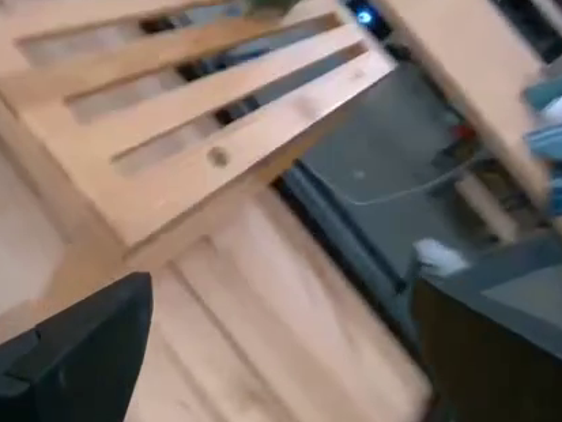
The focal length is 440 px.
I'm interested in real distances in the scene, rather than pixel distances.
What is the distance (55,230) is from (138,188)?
0.18 meters

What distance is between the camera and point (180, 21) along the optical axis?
212mm

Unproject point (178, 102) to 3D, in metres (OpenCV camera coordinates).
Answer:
(-0.042, -0.044, 0.178)

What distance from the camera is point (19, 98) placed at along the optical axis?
0.14 metres

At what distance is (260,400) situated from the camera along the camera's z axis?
0.32m

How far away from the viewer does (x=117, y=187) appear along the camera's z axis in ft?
0.47

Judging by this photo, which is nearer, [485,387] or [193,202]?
[485,387]

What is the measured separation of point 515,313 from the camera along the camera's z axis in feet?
0.27

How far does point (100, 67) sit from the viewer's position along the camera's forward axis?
162mm

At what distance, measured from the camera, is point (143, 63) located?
0.18 metres

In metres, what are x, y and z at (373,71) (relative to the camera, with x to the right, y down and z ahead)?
(0.060, -0.091, 0.295)

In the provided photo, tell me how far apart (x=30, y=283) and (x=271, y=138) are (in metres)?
0.18

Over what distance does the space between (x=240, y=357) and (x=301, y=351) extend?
6.0cm

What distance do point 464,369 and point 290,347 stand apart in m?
0.28

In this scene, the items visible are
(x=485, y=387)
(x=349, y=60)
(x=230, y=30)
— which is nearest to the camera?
(x=485, y=387)

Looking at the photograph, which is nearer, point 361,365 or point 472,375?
point 472,375

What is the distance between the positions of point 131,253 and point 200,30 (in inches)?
4.68

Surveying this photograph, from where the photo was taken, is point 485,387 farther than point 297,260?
No

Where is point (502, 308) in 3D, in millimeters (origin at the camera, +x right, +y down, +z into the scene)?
(41, 18, 85)

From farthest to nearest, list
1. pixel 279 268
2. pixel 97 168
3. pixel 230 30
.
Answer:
pixel 279 268 > pixel 230 30 > pixel 97 168

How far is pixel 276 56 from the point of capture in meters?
0.23

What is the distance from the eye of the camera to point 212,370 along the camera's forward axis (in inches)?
12.15

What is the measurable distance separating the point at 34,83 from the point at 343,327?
33.0cm
